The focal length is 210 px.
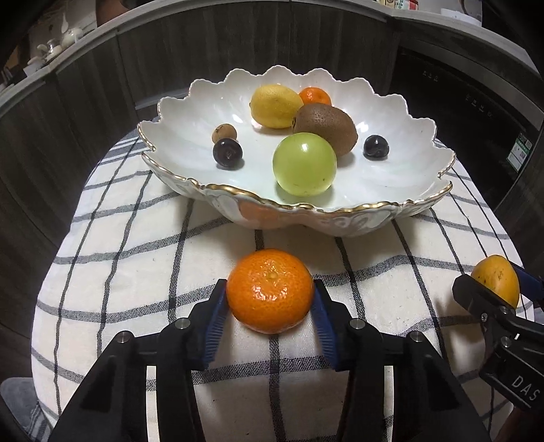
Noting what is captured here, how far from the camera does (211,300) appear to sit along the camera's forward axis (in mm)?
92

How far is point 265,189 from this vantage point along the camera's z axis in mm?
171

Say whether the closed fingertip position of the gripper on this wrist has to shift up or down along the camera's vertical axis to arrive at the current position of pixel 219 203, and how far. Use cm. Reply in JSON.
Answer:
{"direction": "up", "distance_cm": 4.8}

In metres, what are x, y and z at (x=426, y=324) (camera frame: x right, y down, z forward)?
(0.111, 0.067, 0.107)

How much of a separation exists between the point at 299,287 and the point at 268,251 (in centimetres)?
2.6

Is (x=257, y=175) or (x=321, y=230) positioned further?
(x=257, y=175)

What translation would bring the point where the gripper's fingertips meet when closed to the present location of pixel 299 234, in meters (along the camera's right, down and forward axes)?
(0.022, -0.032, 0.024)

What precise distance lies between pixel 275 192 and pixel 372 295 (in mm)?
108

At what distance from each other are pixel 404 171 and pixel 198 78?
726 mm

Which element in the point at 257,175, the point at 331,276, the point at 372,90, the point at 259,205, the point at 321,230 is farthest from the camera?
the point at 372,90

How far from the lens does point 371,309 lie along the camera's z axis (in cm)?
11.8

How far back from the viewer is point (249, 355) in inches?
4.08

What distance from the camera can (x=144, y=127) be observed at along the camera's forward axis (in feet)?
0.433

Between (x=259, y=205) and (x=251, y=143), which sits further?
(x=251, y=143)

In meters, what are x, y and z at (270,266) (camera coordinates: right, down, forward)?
(0.000, 0.017, 0.101)

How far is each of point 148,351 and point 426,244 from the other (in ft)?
0.682

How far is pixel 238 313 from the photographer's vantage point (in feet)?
0.311

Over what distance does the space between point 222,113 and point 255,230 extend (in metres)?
0.169

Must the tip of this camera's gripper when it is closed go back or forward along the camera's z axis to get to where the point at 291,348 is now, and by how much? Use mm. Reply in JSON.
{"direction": "back", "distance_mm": 24}

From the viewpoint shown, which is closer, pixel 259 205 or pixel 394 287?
pixel 259 205

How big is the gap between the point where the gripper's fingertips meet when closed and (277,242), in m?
0.033

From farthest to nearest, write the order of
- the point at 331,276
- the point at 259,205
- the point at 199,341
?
the point at 331,276 → the point at 259,205 → the point at 199,341

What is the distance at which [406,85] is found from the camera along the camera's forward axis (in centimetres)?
48.1

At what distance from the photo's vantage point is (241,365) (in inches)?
3.94

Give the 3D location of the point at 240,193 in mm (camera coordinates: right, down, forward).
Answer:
(-12, -15, 81)

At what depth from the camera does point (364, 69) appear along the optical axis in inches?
21.86

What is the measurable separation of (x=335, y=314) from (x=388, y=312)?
0.214 ft
